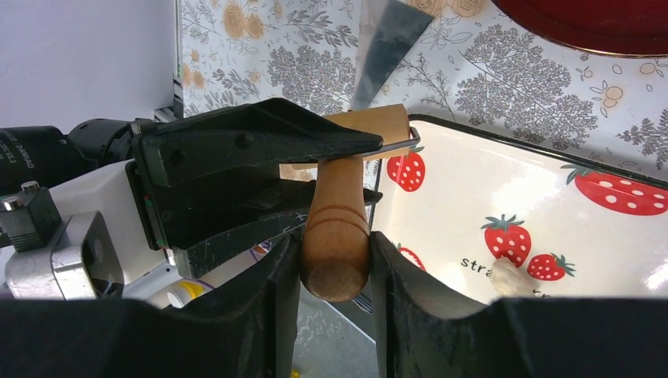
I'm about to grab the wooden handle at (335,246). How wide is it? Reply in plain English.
Close to 2.6 centimetres.

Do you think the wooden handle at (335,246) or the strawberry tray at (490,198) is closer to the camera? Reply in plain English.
The wooden handle is the nearer one.

